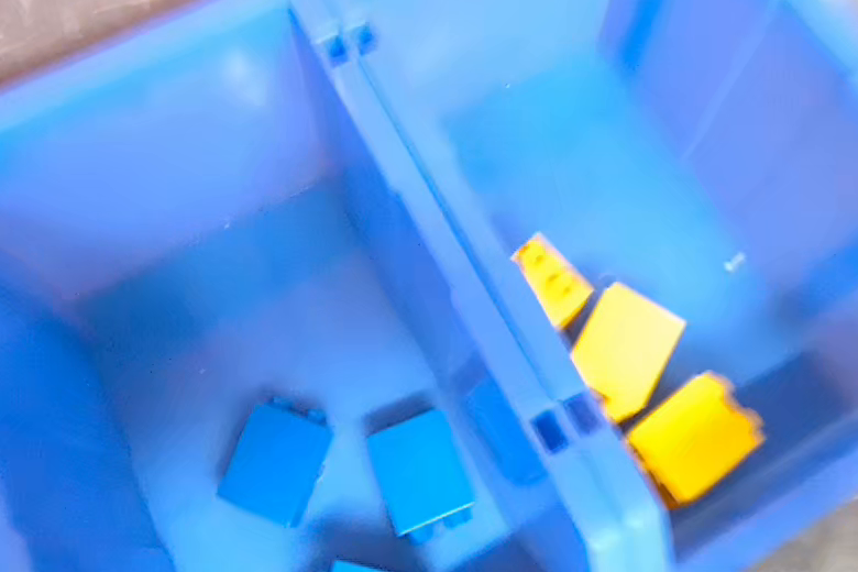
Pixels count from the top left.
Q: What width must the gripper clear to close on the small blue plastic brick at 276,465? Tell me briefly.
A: The real width of the small blue plastic brick at 276,465 is roughly 3.6 cm.
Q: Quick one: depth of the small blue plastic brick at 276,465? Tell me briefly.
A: The small blue plastic brick at 276,465 is at a depth of 29.3 cm.
